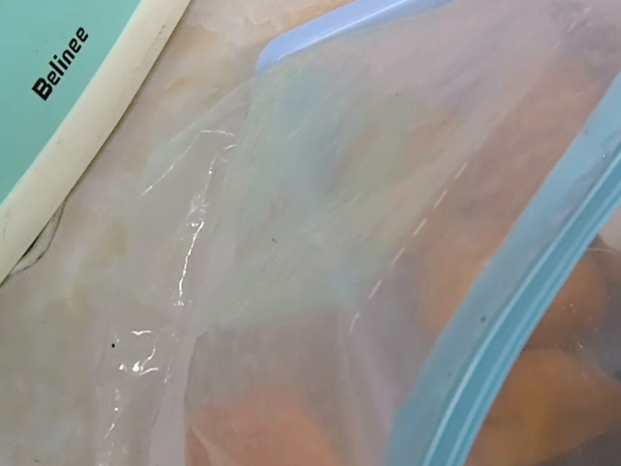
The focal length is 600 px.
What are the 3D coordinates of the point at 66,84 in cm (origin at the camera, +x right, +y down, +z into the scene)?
(-13.0, -7.5, 35.3)

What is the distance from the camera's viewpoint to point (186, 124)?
387 millimetres

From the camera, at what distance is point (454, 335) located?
89 millimetres

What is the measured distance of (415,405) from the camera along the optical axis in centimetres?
8.7

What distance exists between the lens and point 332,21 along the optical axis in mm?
287

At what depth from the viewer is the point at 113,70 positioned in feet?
1.220

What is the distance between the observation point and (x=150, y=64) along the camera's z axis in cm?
39.1

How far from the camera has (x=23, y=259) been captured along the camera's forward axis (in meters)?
0.376

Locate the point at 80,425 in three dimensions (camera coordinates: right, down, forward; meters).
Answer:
(-0.121, 0.098, 0.338)

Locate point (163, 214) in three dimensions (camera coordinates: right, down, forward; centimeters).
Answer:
(-8.2, -0.9, 36.6)

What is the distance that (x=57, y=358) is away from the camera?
0.354 m

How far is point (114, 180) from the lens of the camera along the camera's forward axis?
15.17 inches
